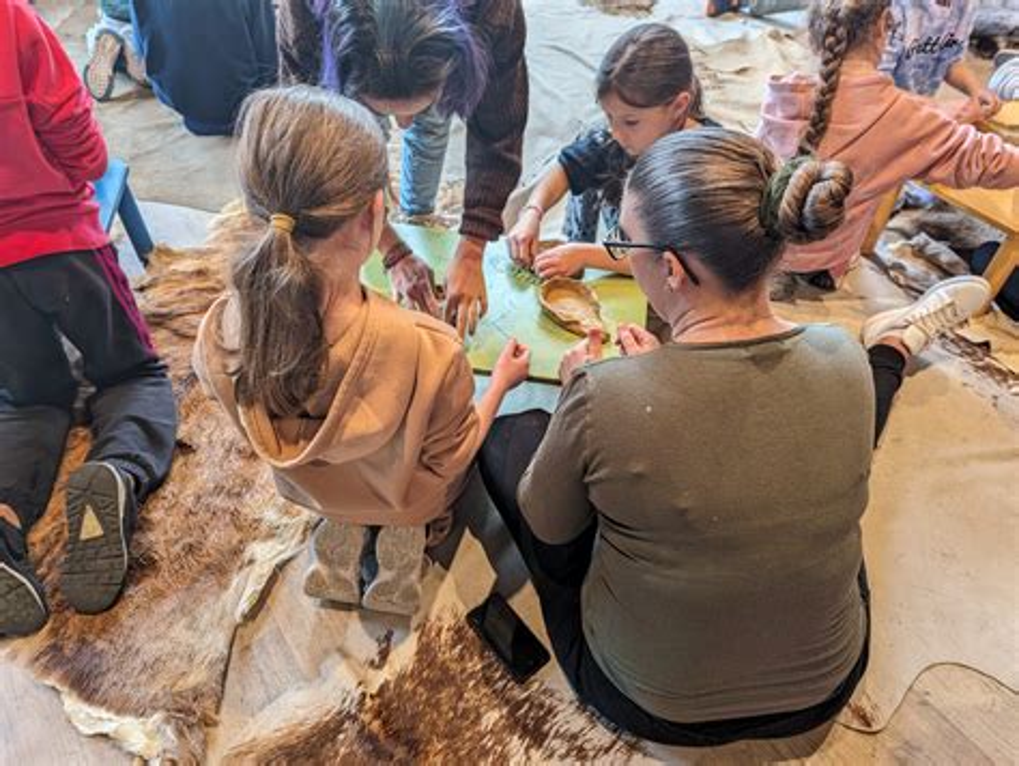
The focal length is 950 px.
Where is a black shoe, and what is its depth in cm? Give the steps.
Location: (97, 536)
Edge pixels: (89, 614), (104, 463)
Size in the image = √((104 - 89)² + (614 - 463)²) = 152 px
Physical size ≈ 25.0 cm
Distance from the camera = focal length × physical size / size in the image = 950 × 25.0 / 152 = 156.2 cm
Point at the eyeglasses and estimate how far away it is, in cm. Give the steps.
Location: (624, 248)
Edge pixels: (607, 237), (699, 280)
Size in the image = √((699 - 607)² + (280 - 237)²) = 102 px
Physical size ≈ 12.8 cm
Distance from the camera = focal length × physical size / size in the image = 950 × 12.8 / 102 = 119.2 cm
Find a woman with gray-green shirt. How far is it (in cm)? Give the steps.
Location: (714, 461)
Edge pixels: (676, 741), (757, 143)
Size in the image = √((757 - 676)² + (741 - 143)²) = 603 px
Physical size ≈ 70.6 cm
Distance from the camera = focal length × physical size / size in the image = 950 × 70.6 / 603 = 111.2 cm
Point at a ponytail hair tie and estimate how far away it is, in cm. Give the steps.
Location: (777, 194)
Edge pixels: (764, 229), (794, 158)
Size in the image = √((794 - 764)² + (229 - 158)²) = 77 px
Physical size ≈ 8.6 cm
Distance from the camera = focal length × physical size / size in the image = 950 × 8.6 / 77 = 106.1 cm
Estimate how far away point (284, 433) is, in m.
1.260
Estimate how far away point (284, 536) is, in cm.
166.2
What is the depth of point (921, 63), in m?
2.178
